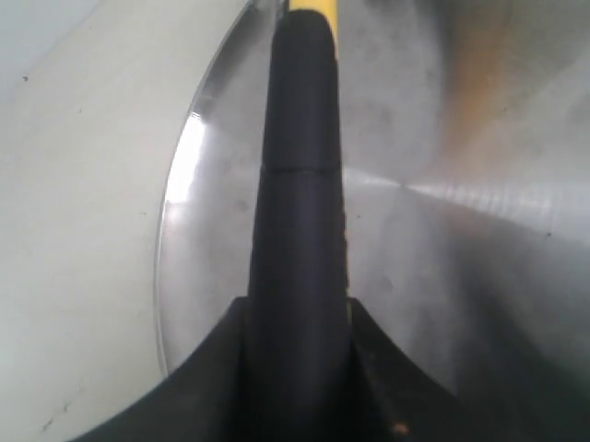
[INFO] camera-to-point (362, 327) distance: 9.1 centimetres.
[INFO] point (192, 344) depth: 20.3 centimetres.
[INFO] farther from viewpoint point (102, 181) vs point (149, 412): Point (102, 181).
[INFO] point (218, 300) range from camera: 20.3 centimetres.
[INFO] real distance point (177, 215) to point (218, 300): 5.6 centimetres.
